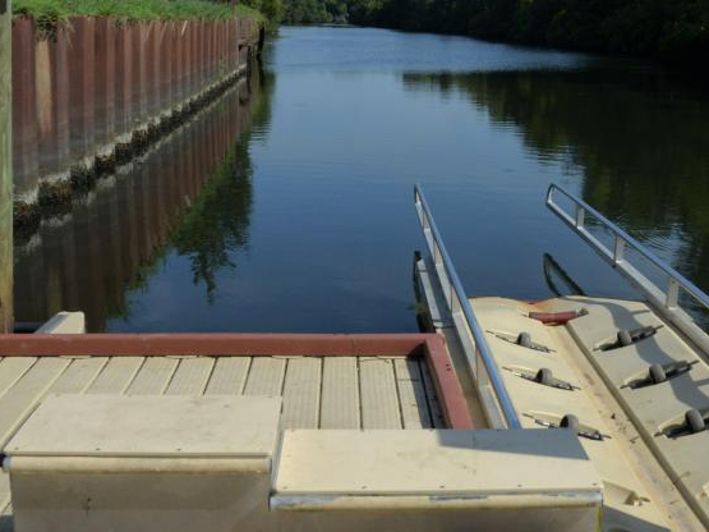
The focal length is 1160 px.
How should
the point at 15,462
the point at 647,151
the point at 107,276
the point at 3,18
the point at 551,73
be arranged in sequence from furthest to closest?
the point at 551,73, the point at 647,151, the point at 107,276, the point at 3,18, the point at 15,462

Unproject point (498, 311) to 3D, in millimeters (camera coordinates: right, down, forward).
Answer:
(1286, 405, 10293)

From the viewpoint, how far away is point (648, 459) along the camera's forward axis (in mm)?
7107

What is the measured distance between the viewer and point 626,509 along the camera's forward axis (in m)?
6.17

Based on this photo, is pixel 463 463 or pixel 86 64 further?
pixel 86 64

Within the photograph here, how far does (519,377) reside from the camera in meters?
8.40

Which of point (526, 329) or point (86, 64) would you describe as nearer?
point (526, 329)

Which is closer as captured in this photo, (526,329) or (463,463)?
(463,463)

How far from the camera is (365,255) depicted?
48.7 feet

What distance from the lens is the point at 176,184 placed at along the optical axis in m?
20.7

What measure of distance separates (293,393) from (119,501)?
2.26m

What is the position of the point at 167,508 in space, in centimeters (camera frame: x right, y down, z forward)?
(-59, 76, 378)

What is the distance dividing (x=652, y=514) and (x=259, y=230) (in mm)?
10849

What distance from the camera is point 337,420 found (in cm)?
561

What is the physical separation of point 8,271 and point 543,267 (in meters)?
8.32

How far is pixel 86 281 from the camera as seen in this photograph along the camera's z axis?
44.6 ft

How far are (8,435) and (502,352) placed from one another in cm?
464

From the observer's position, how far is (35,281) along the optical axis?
13.4 metres

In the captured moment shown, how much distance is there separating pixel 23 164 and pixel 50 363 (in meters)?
9.71

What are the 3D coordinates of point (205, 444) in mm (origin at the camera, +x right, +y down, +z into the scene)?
(-468, 561, 3745)

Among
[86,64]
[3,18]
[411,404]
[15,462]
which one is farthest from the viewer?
[86,64]

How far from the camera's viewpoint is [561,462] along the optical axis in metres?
3.97

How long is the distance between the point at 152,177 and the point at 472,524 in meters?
18.1
